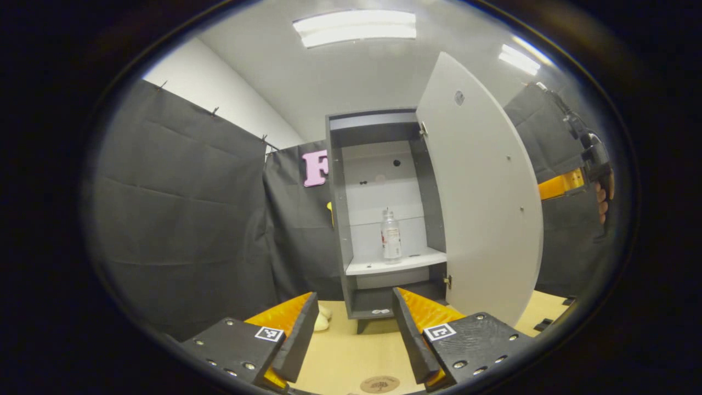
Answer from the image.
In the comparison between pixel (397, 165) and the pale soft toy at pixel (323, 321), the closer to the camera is the pale soft toy at pixel (323, 321).
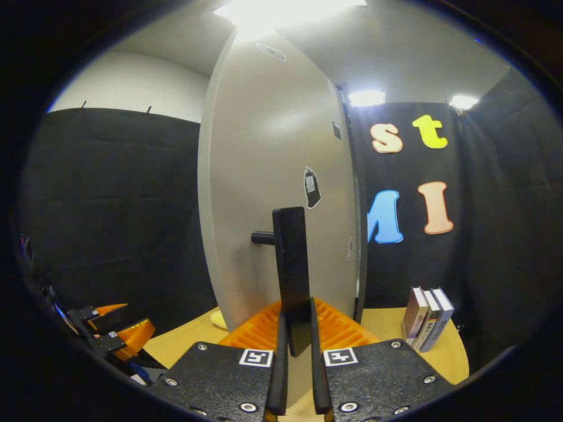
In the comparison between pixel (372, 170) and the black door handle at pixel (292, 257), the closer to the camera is the black door handle at pixel (292, 257).
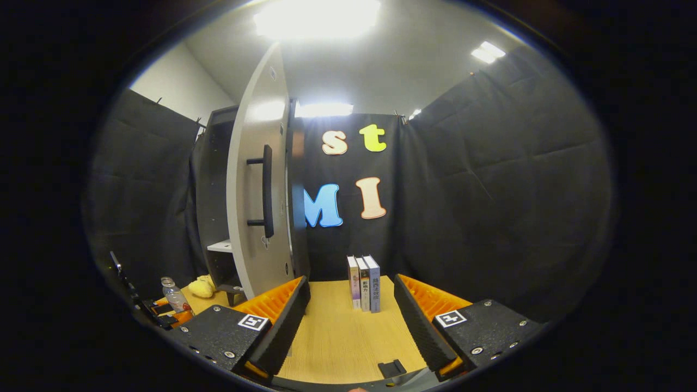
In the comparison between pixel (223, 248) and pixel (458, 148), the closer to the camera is pixel (223, 248).
